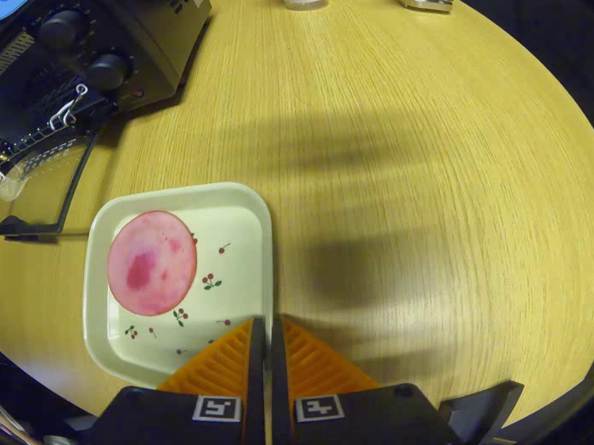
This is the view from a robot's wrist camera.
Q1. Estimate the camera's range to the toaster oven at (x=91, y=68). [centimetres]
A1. Maybe 13.9 cm.

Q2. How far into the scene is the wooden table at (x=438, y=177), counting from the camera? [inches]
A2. It's roughly 6.4 in from the lens.

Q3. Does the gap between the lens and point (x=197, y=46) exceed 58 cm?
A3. no

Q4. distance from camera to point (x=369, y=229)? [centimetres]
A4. That's 16.1 cm.

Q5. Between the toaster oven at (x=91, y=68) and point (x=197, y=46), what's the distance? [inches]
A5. It comes to 7.2 in.

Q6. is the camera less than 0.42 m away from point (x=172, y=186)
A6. yes

